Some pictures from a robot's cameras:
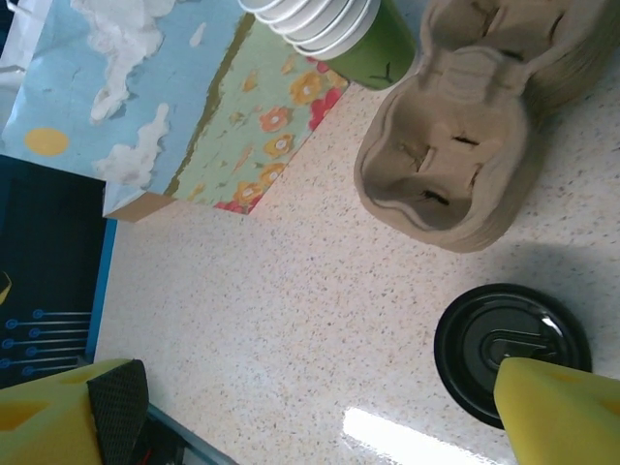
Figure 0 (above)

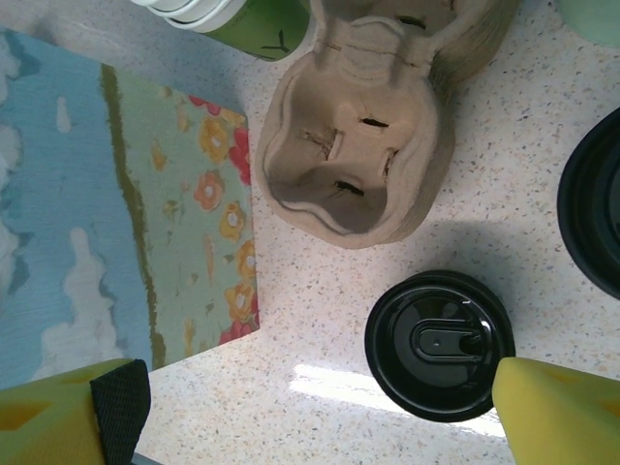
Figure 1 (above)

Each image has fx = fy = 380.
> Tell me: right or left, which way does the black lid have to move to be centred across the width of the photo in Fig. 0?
left
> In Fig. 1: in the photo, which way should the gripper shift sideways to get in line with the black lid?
right
